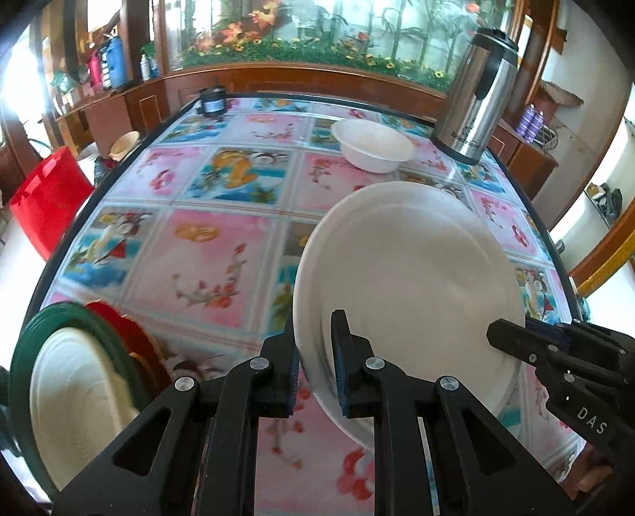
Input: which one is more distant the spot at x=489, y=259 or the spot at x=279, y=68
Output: the spot at x=279, y=68
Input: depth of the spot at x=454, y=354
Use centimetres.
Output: 13.0 cm
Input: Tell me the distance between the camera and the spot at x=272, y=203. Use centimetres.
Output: 27.5 cm
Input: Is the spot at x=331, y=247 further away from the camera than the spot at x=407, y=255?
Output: no
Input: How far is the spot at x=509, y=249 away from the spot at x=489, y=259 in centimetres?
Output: 22.6 cm
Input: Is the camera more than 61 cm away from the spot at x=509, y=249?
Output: no
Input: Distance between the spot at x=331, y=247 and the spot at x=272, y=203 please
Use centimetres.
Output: 17.5 cm
